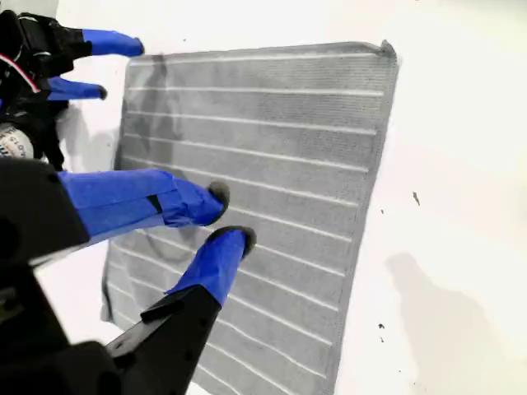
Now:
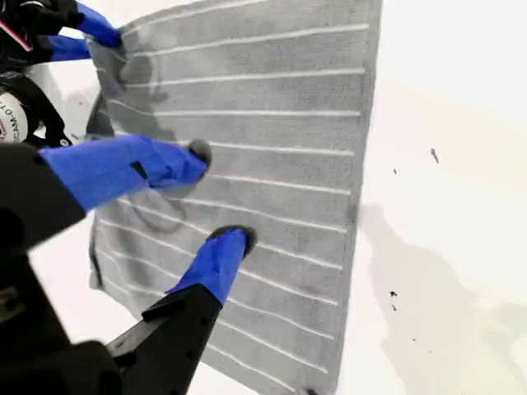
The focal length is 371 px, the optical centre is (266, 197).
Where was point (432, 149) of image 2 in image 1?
[414, 192]
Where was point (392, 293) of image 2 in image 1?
[380, 325]
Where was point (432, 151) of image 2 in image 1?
[414, 194]
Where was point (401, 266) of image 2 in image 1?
[388, 300]
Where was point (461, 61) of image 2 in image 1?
[438, 118]
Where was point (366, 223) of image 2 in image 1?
[356, 258]
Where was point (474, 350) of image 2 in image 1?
[455, 383]
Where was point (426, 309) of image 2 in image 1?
[411, 342]
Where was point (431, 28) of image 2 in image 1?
[412, 89]
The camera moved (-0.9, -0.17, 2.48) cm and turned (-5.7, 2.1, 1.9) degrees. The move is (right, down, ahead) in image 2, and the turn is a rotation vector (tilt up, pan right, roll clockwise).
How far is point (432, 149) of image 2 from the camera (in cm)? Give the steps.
Match in image 1: (414, 192)
Lens distortion: small
Corrected for the turn = (414, 192) rotated by (5.7, -2.1, -1.9) degrees = (399, 151)
Parallax in x = 399 - 432 = -33 px
Pixels from centre = 399 - 266 = 133 px
Depth = (focal length * move right - pixels from centre * move ahead) / parallax = (371 * (-0.9) - 133 * 2.48) / (-33) = (-333.9 - 329.84) / (-33) = -663.74 / (-33) = 20.1 cm
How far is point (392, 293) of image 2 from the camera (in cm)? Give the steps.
Match in image 1: (380, 325)
Lens distortion: small
Corrected for the turn = (380, 325) rotated by (5.7, -2.1, -1.9) degrees = (366, 280)
Parallax in x = 366 - 392 = -26 px
Pixels from centre = 366 - 266 = 100 px
Depth = (focal length * move right - pixels from centre * move ahead) / parallax = (371 * (-0.9) - 100 * 2.48) / (-26) = (-333.9 - 248) / (-26) = -581.9 / (-26) = 22.4 cm
